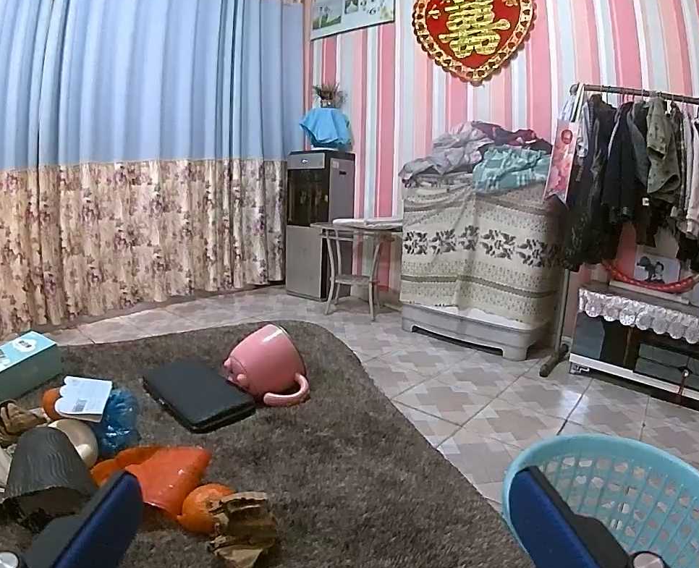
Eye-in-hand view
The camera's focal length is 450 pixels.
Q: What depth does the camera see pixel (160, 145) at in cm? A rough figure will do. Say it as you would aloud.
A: Two hundred fifty-three centimetres
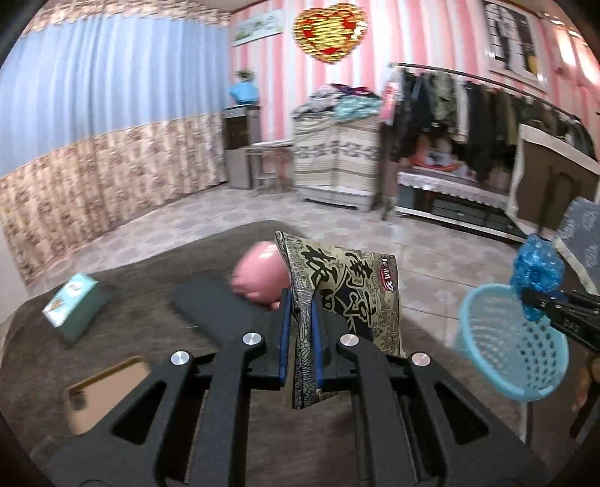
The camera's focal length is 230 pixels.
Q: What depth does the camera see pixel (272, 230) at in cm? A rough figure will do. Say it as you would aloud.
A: Forty-nine centimetres
